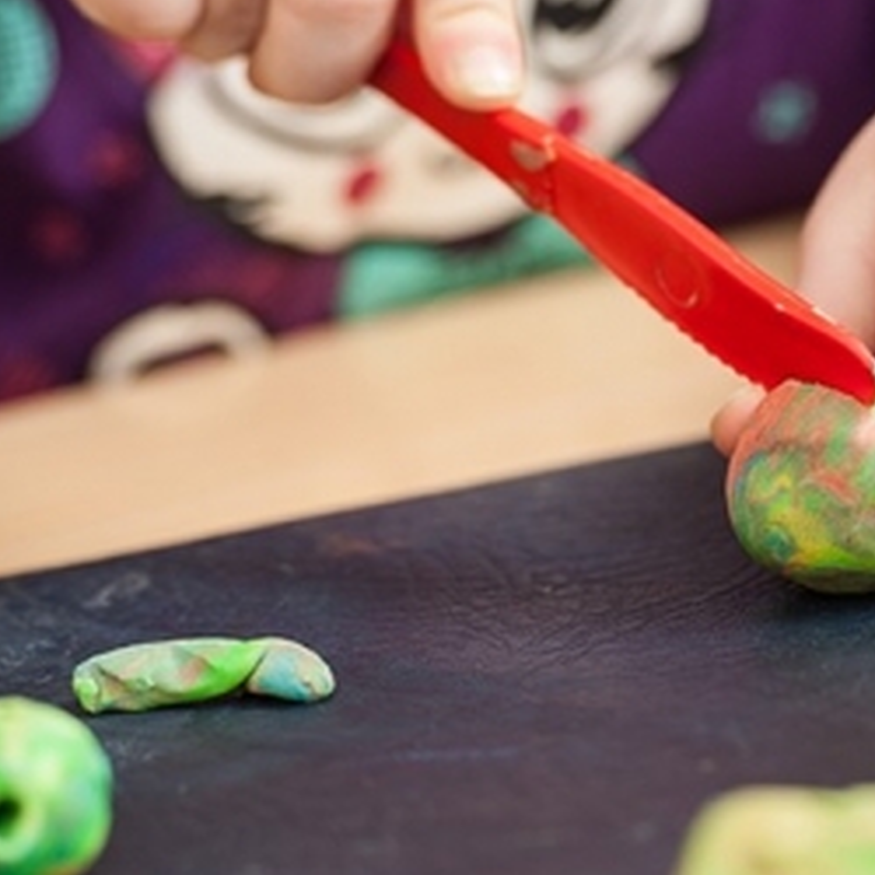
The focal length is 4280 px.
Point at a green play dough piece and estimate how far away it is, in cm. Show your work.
Position in the image: (201, 673)
Opposite edges: (75, 680), (330, 670)
Size in the image = √((330 − 75)² + (680 − 670)²) = 255 px
Actual size ≈ 3.7 cm
Depth = focal length × actual size / size in the image = 4280 × 3.7 / 255 = 62.1 cm
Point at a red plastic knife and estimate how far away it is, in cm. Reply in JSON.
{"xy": [645, 243], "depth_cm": 64.3}
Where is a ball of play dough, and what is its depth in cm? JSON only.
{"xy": [848, 488], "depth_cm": 61.5}
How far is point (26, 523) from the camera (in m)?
0.733
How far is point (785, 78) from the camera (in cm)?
92.5
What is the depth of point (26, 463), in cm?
76.4
